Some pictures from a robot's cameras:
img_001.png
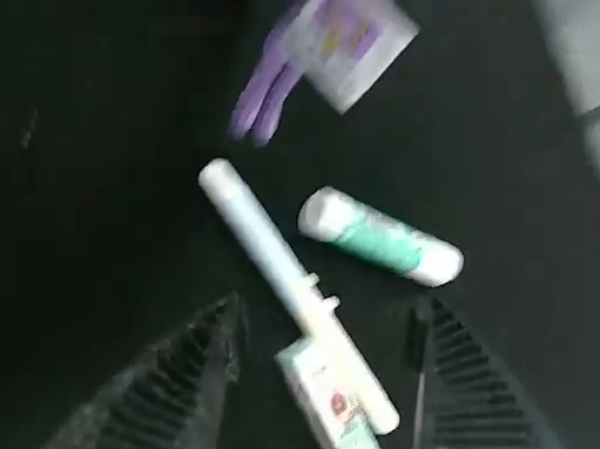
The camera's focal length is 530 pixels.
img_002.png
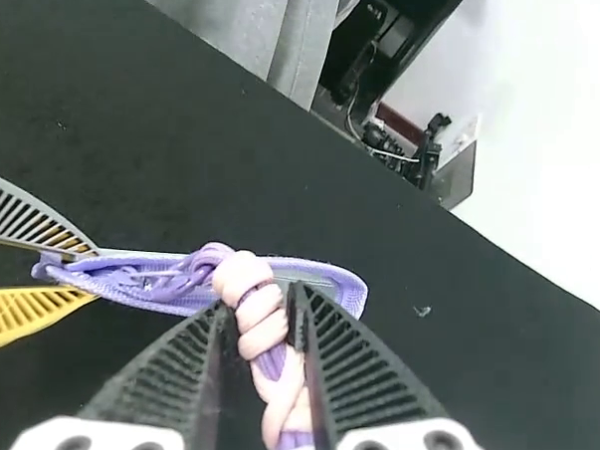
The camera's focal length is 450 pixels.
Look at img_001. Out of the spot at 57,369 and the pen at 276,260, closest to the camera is the spot at 57,369.
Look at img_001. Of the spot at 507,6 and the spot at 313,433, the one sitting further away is the spot at 507,6.
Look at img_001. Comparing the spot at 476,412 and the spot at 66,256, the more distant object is the spot at 66,256.
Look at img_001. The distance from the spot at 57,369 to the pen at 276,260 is 9.1 centimeters.
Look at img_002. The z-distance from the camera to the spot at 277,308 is 12.7 centimeters.
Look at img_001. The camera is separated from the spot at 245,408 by 21.4 centimeters.
